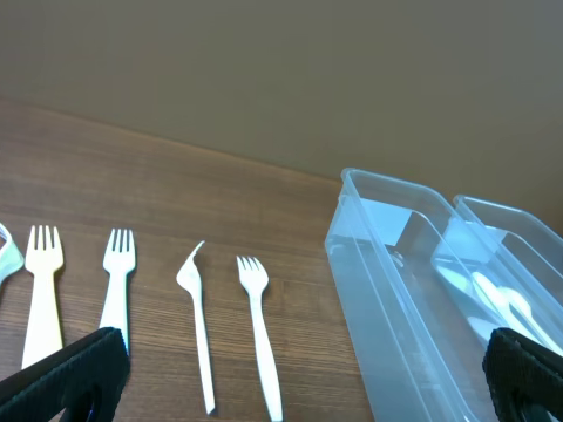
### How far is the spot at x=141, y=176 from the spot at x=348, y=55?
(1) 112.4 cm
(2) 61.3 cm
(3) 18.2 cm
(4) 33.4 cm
4

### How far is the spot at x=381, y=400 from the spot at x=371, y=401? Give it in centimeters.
1.7 cm.

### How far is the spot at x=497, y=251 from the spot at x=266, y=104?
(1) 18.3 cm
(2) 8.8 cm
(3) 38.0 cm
3

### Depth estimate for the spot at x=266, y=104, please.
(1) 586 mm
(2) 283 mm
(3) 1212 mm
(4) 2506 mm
1

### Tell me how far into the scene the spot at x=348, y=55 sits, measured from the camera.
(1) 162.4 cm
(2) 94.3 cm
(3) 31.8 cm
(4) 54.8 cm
4

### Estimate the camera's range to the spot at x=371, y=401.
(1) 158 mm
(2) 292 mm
2

